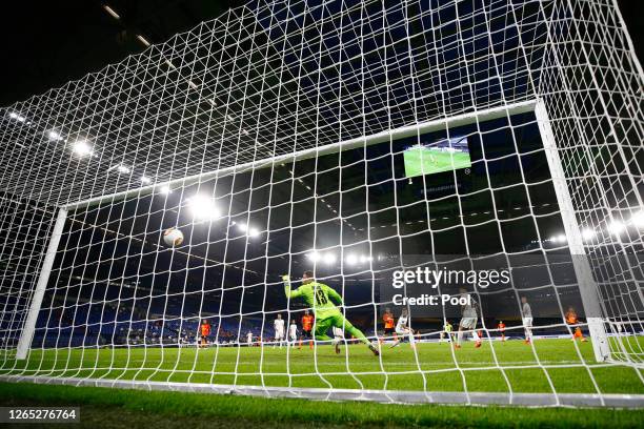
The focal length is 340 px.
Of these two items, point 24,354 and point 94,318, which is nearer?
point 24,354

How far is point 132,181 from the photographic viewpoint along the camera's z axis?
6707 millimetres

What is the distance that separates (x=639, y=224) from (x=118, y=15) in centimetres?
846

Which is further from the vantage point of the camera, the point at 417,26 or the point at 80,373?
the point at 417,26

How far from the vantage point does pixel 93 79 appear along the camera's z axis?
7113 millimetres

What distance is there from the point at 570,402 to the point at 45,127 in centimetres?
800

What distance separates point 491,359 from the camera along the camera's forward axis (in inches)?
183

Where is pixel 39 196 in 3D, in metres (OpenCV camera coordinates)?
(-5.93, -0.39, 7.04)

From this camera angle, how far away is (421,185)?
39.2 ft

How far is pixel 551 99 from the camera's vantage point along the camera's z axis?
411 centimetres

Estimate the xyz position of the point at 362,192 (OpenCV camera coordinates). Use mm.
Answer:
(1855, -988, 15359)

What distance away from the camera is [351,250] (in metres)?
19.8

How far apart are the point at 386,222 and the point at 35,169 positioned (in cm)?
1497

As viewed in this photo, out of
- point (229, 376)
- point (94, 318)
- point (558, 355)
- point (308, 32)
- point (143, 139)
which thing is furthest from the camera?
point (94, 318)

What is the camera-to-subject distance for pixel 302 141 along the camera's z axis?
19.6 feet

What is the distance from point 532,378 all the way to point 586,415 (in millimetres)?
1196

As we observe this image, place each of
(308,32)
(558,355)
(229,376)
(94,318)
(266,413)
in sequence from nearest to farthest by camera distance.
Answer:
(266,413), (229,376), (558,355), (308,32), (94,318)

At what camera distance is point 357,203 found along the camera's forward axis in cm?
1645

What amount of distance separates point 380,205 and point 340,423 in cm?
1533

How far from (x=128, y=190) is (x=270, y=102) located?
116 inches

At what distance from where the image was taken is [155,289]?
840 inches

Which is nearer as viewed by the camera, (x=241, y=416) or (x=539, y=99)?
(x=241, y=416)

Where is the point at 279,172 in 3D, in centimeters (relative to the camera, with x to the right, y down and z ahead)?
(-164, -160, 1294)
